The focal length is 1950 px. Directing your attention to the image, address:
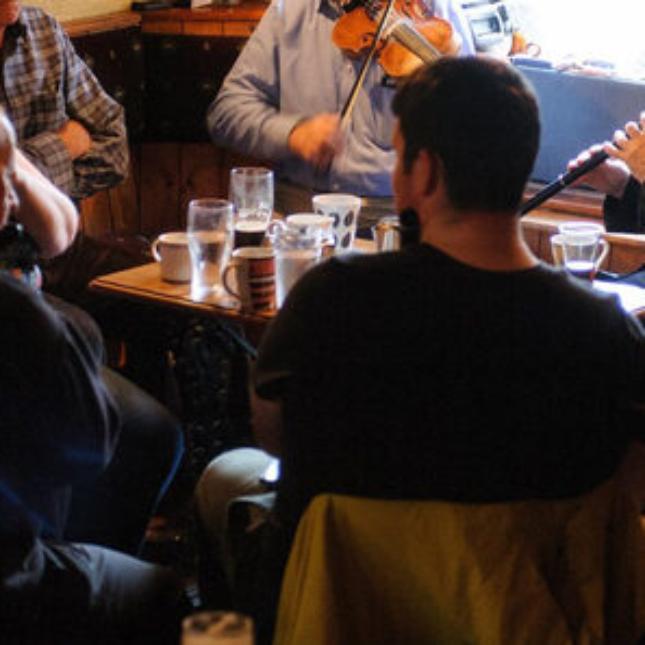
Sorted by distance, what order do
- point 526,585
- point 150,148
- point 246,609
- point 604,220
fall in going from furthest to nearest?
point 150,148 → point 604,220 → point 246,609 → point 526,585

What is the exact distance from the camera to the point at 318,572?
2317 millimetres

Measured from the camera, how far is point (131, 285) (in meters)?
3.74

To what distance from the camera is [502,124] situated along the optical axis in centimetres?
244

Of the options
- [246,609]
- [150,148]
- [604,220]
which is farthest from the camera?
[150,148]

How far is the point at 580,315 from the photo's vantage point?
7.81ft

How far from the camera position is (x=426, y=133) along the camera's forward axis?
2454mm

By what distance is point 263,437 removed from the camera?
2.83 metres

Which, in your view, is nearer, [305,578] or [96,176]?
[305,578]

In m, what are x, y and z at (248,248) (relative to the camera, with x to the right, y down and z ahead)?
(-0.14, -0.14, 3.58)

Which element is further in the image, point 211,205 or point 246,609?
point 211,205

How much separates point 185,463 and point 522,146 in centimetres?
217

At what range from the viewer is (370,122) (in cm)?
455

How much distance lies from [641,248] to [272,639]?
2.28m

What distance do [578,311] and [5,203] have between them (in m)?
0.81

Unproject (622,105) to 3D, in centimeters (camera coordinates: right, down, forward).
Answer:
(75, -54, 484)

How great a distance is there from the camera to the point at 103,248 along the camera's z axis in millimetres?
4559

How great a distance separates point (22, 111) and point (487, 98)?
2.17 meters

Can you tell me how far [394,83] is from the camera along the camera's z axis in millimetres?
4504

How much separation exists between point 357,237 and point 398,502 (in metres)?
1.90

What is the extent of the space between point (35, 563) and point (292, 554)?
18.0 inches

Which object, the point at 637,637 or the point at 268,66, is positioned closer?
the point at 637,637

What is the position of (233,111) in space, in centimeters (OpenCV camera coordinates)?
(-21, -50, 459)
